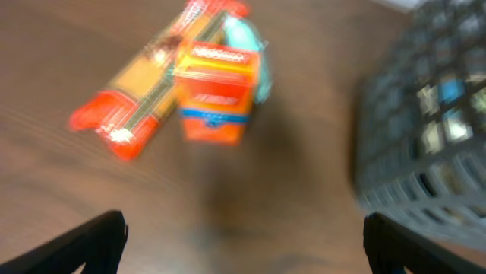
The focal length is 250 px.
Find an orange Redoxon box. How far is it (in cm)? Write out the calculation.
Location: (216, 68)
Opposite edges: (176, 86), (251, 101)
Apparent size = √((251 - 176)² + (101 - 86)²) = 76 px
True size ≈ 7.1 cm
Distance from the camera = focal length × true size / apparent size = 250 × 7.1 / 76 = 23.4 cm
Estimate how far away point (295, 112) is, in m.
0.379
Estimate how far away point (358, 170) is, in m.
0.331
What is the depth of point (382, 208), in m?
0.273
